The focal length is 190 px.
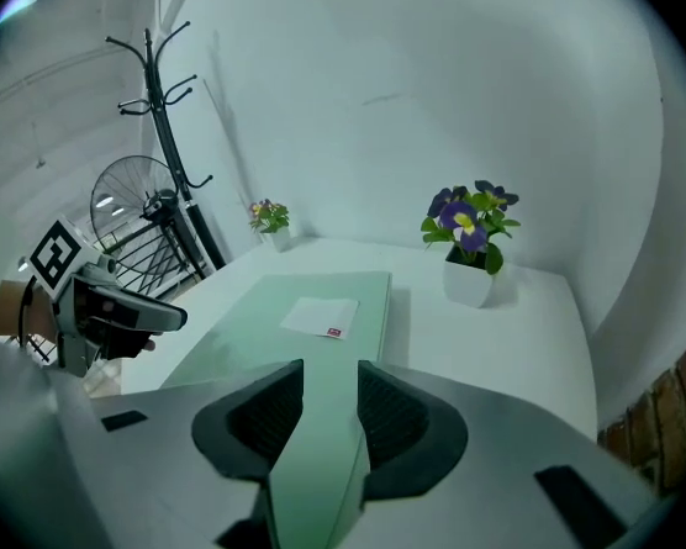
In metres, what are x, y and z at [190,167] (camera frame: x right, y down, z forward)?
(-0.956, -0.680, 0.864)

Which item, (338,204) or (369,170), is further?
(338,204)

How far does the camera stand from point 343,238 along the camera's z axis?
0.50m

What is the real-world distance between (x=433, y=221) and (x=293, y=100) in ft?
1.50

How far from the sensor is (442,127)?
0.25 meters

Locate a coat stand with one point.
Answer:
[161,114]

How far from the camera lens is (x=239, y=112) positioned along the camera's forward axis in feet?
1.48

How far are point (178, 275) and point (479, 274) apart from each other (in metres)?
3.95

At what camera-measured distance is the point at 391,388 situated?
0.07 metres

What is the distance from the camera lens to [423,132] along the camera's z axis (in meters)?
0.27

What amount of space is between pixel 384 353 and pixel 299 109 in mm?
543

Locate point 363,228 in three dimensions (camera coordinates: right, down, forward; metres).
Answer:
(0.051, -0.112, 0.450)

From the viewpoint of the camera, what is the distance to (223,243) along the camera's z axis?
43.81 inches

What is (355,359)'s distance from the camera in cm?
16.3

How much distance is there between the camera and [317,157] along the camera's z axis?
41.3 centimetres

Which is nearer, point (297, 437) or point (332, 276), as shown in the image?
point (297, 437)

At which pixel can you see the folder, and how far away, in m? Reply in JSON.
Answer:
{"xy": [297, 331], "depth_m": 0.206}

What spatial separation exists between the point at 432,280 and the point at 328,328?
193mm

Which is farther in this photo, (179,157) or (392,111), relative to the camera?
(179,157)
